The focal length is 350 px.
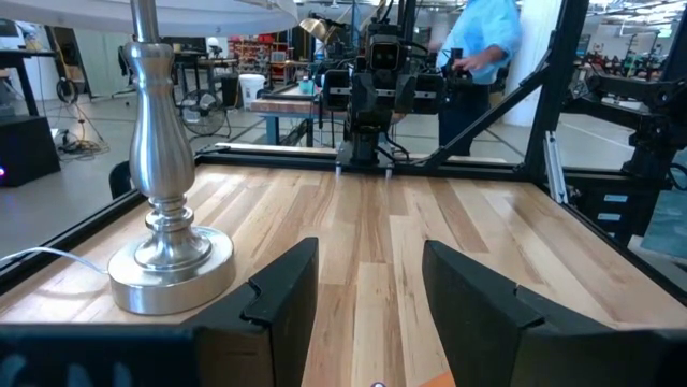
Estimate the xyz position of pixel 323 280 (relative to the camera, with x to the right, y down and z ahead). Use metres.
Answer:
(-0.026, 0.098, 0.407)

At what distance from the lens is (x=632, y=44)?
3.480 metres

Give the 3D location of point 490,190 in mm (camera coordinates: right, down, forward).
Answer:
(292, -11, 703)

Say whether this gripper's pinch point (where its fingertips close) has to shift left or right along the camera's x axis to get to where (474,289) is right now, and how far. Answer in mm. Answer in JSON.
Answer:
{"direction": "right", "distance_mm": 18}

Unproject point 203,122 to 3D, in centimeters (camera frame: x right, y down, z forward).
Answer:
(-159.0, -82.7, 386.2)

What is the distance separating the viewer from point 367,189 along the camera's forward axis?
692 mm

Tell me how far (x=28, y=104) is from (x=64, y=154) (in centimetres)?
50.2

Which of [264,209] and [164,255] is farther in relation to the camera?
[264,209]

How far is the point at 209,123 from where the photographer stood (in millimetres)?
3817

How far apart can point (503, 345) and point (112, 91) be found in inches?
214.44

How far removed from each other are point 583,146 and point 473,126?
2.869 metres

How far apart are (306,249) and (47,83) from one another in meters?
5.056

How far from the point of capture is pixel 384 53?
21.97 inches

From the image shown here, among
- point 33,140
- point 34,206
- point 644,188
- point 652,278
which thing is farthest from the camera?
point 33,140

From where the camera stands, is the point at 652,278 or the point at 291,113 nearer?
the point at 652,278

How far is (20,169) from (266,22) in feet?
10.863

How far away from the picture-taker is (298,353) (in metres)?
0.079

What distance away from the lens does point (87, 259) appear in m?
0.432

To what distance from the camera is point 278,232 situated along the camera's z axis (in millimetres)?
512

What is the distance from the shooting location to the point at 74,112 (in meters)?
4.069

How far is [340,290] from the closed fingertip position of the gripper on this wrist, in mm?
295

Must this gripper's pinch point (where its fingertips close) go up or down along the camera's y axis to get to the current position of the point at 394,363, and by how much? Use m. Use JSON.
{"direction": "down", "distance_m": 0.126}

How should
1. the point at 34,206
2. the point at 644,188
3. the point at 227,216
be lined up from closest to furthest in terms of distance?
the point at 227,216 < the point at 644,188 < the point at 34,206

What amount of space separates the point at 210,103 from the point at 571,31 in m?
4.037

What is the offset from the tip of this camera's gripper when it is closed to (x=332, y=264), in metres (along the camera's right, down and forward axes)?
(-0.027, 0.068, 0.330)

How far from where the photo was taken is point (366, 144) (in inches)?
29.83

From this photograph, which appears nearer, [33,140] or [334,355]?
[334,355]
